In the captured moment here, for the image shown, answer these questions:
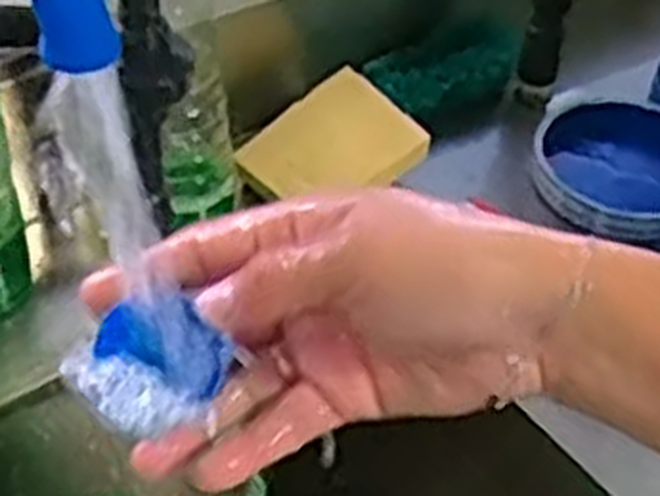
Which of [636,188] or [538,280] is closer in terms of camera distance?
[538,280]

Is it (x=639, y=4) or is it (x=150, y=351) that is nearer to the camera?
(x=150, y=351)

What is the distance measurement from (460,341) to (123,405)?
0.102 meters

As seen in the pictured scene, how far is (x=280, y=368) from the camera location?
413mm

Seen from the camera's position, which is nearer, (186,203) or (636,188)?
(186,203)

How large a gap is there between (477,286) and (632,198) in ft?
1.566

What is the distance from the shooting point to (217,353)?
1.276 ft

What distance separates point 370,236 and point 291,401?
66 mm

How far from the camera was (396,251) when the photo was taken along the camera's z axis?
0.373 meters

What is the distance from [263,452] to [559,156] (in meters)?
0.481

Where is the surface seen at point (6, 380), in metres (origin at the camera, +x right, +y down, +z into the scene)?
(-0.181, 0.074, 0.712)

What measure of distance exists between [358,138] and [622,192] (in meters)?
0.185

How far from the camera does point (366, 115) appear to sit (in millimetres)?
790

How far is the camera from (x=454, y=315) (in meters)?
0.372

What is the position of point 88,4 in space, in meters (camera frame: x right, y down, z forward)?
(-0.061, -0.062, 0.328)

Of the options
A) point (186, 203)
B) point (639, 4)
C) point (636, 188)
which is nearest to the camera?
point (186, 203)

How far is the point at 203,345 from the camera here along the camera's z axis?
0.387 m

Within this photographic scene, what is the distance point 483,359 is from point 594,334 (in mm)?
34

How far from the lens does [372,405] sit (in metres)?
0.401

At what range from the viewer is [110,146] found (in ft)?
1.143

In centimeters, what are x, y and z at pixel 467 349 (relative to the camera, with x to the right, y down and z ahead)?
(4.2, 3.1, 37.5)

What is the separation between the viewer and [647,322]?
0.363 metres

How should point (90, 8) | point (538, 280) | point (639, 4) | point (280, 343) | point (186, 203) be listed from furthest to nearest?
point (639, 4) > point (186, 203) > point (280, 343) > point (538, 280) > point (90, 8)
